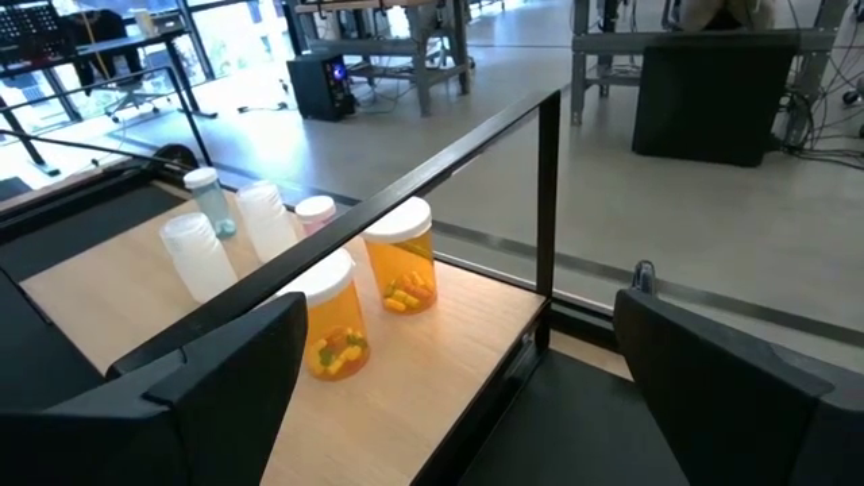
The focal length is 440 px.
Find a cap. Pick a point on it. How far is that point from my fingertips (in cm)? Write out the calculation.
Where the fingertips would meet: pixel (471, 318), depth ~ 10.9 cm
Cap: pixel (407, 222), depth ~ 26.0 cm
Ahead = object depth - fingertip depth = 26.0 - 10.9 = 15.1 cm
Right of the fingertips ~ -2.3 cm
Down from the fingertips ~ -3.2 cm
Distance = sqrt(ahead**2 + right**2 + down**2) = sqrt(15.1**2 + (-2.3)**2 + (-3.2)**2) = 15.6 cm
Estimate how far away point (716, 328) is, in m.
0.081
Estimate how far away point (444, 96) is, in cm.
371.7
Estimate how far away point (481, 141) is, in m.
0.212
